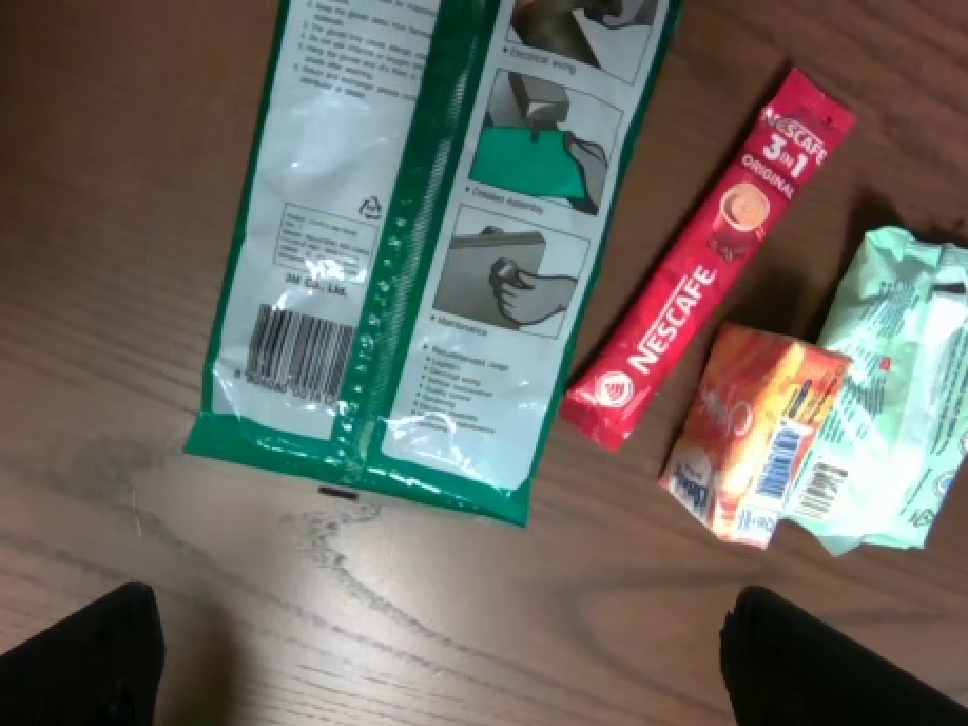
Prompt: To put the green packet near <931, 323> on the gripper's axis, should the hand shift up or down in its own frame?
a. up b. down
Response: b

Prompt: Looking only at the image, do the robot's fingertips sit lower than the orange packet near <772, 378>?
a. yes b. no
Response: a

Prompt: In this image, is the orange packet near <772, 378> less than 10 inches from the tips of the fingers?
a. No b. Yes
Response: b

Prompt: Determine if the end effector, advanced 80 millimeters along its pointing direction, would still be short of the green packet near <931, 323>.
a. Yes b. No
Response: a

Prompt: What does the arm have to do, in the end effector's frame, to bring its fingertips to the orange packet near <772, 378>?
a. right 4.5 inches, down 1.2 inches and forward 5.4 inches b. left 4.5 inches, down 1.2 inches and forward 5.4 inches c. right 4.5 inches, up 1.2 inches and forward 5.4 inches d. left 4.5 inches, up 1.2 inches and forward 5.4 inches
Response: a

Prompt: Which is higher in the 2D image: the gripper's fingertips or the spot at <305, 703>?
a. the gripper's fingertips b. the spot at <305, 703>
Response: a

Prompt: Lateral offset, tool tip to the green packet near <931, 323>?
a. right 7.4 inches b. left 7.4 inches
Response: a

